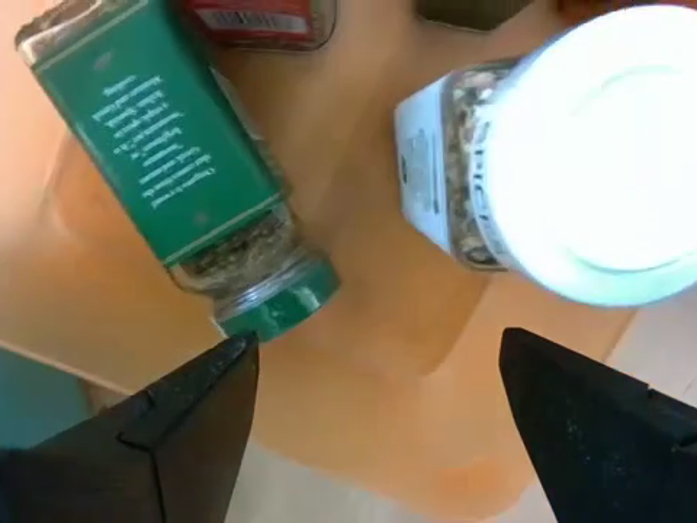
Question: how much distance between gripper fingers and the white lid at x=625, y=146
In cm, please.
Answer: Approximately 6.3 centimeters.

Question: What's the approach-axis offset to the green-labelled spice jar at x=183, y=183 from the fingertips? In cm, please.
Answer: 3.9 centimeters or so.

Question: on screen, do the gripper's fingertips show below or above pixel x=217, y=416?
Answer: In the frame, the gripper's fingertips are above pixel x=217, y=416.

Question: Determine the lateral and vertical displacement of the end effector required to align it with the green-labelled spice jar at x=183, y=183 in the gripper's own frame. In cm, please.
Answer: Go 5.5 centimeters left and 3.1 centimeters up.

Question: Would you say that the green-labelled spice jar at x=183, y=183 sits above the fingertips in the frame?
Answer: Yes.

